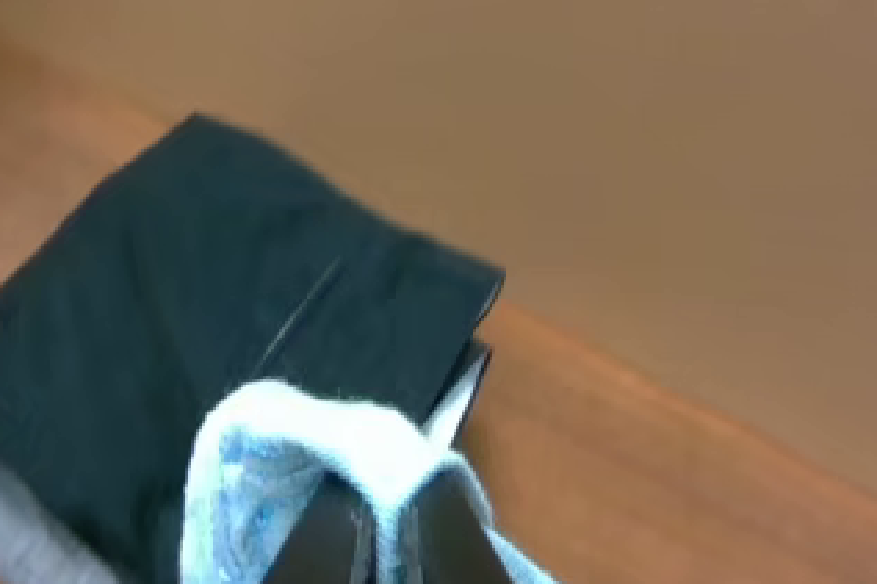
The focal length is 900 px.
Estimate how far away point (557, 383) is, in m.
0.696
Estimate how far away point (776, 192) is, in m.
0.596
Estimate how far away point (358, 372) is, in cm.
50.6
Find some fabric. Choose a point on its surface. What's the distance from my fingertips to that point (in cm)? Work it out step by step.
Where the fingertips would meet: at (388, 497), depth: about 9.5 cm
Fabric: at (219, 278), depth: about 53.4 cm
Ahead = object depth - fingertip depth = 53.4 - 9.5 = 43.9 cm
Right of the fingertips: about -10.4 cm
Down from the fingertips: about 2.4 cm
Distance = sqrt(ahead^2 + right^2 + down^2) = sqrt(43.9^2 + (-10.4)^2 + 2.4^2) = 45.2 cm
